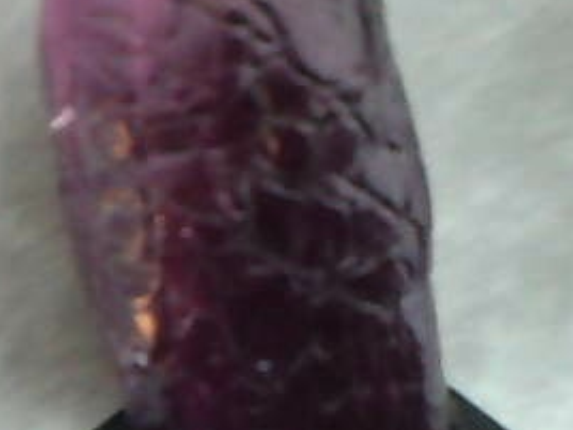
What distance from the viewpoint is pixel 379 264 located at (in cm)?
10.1

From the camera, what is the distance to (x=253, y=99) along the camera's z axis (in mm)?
95

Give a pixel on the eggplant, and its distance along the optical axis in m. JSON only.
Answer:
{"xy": [266, 247], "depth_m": 0.097}

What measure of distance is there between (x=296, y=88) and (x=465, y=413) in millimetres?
48

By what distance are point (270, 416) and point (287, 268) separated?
0.015 m

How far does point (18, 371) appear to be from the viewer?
0.139 m

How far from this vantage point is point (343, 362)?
0.100 meters

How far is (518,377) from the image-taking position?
0.155m

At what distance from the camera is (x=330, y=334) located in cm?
9.9

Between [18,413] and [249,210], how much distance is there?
6.2 cm

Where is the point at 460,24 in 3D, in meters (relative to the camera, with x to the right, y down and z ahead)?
(0.026, -0.029, 0.147)

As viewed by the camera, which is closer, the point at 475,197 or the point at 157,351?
the point at 157,351

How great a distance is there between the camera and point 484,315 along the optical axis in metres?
0.153

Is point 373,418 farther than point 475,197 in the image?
No

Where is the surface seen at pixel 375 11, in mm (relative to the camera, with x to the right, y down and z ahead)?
(10, -22, 105)

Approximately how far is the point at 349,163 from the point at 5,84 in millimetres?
59

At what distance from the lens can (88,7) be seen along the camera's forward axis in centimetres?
9.8
